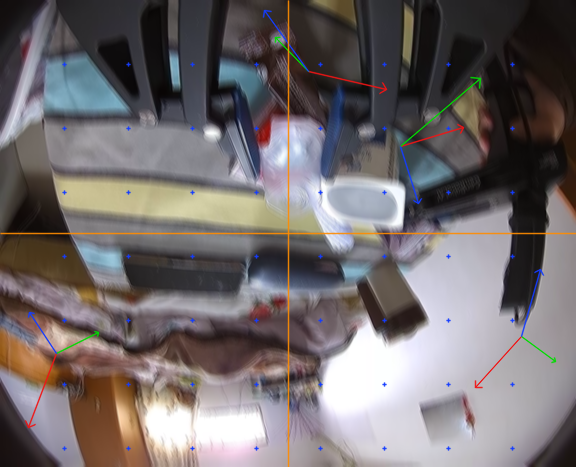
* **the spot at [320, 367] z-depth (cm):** 215.0
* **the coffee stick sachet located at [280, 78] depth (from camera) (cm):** 8.9
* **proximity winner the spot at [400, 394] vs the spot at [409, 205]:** spot at [409, 205]
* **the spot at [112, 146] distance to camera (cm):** 11.4
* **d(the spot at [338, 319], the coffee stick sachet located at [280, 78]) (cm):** 72.8
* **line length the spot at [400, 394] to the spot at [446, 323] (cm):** 69.4
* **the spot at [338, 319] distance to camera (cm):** 69.1
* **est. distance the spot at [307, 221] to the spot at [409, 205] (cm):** 11.0
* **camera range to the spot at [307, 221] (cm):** 23.8
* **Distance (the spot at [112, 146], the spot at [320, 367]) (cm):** 264.9
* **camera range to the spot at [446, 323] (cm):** 102.3
